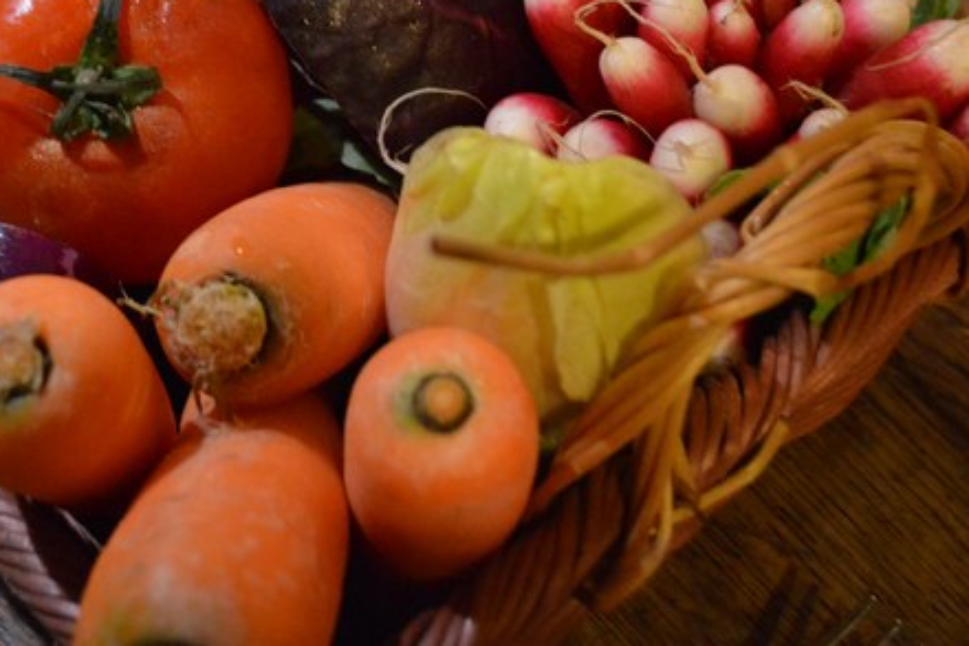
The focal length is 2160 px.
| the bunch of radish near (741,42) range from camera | 22 in |
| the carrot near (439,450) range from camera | 18 in |
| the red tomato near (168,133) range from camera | 22 in |
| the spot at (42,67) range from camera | 22 in |
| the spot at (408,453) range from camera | 18 in |
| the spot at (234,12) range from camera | 23 in |
